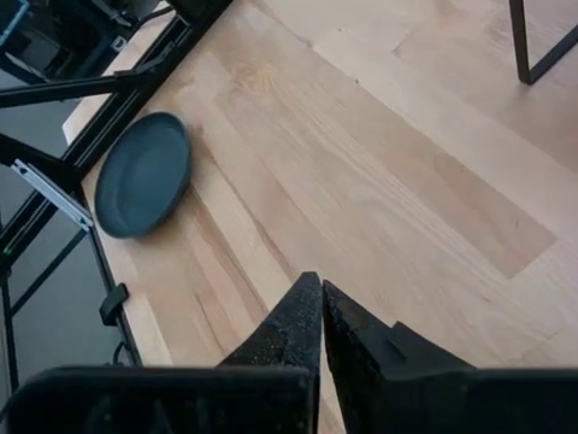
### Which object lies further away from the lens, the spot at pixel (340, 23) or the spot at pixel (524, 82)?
The spot at pixel (340, 23)

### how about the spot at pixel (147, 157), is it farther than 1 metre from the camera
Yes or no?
No

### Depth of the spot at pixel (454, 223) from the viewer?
Roughly 0.341 metres

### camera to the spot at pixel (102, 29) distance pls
Roughly 2.390 metres

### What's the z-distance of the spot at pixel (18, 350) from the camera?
Roughly 2.119 metres

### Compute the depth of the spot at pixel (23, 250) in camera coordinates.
Roughly 0.719 metres

